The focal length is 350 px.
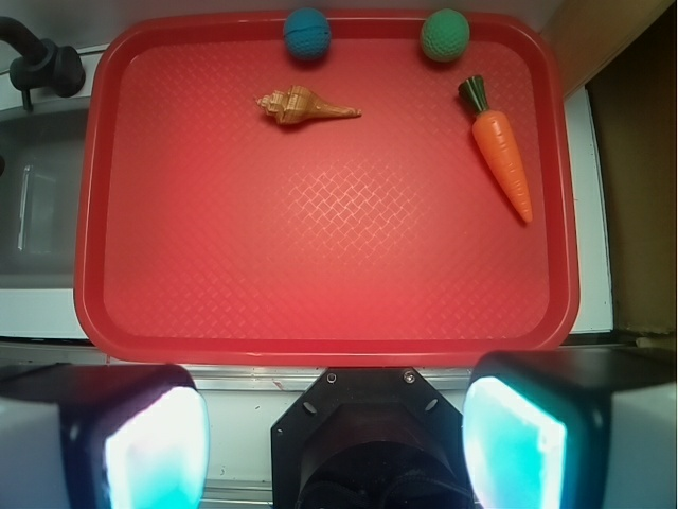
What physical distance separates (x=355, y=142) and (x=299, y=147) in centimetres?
5.1

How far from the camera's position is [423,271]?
0.303 metres

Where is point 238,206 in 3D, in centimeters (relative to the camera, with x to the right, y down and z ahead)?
(-7.4, -4.8, 31.2)

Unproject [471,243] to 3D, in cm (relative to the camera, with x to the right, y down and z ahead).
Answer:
(13.1, -1.4, 30.4)

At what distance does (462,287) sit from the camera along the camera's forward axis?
0.986 feet

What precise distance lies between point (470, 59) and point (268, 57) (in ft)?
0.629

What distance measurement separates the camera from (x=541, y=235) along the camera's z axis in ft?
0.994

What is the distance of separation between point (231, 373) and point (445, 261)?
0.212 meters

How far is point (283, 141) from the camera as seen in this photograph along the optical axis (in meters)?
0.317

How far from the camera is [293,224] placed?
1.016 feet

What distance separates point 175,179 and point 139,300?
114 millimetres

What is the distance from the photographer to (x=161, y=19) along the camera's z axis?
12.63 inches

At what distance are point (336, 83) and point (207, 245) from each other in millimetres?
190

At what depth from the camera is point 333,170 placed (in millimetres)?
313

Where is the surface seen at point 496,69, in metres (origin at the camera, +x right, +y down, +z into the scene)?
(0.165, -0.180, 0.317)

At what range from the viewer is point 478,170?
1.015 feet

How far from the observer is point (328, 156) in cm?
31.4

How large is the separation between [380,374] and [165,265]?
0.208m
